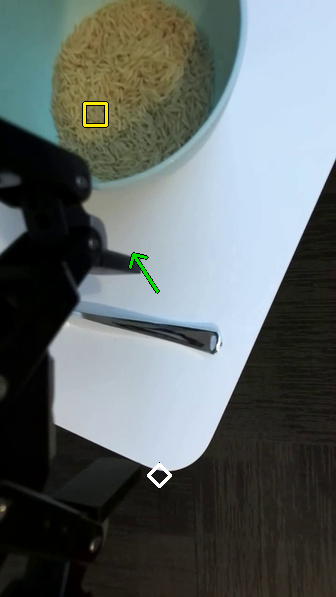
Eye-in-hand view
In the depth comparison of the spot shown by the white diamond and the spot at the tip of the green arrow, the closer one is the spot at the tip of the green arrow.
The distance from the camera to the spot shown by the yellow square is 0.225 m.
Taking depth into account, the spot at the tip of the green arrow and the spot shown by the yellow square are 0.095 m apart.
